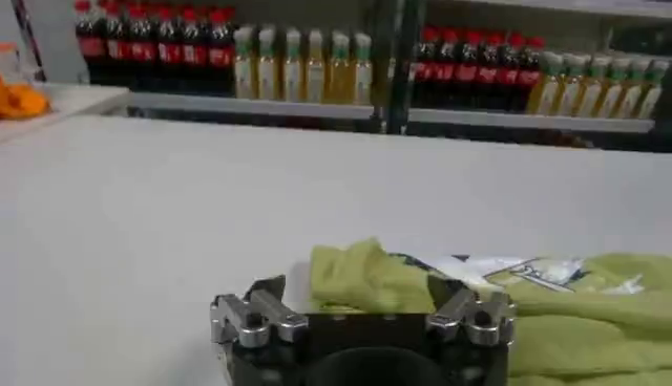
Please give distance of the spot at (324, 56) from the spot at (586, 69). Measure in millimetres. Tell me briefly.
Looks like 862 millimetres.
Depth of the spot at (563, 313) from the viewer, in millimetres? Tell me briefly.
It's about 241 millimetres away.
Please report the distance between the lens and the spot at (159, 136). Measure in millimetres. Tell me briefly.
Somewhere near 524 millimetres.
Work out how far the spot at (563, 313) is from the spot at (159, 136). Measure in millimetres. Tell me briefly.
The distance is about 542 millimetres.
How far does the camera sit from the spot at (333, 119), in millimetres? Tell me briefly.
About 1268 millimetres from the camera.
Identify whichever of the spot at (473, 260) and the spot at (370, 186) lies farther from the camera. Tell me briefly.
The spot at (370, 186) is deeper.
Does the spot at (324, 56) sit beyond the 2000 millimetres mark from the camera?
No
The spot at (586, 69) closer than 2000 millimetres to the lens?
Yes
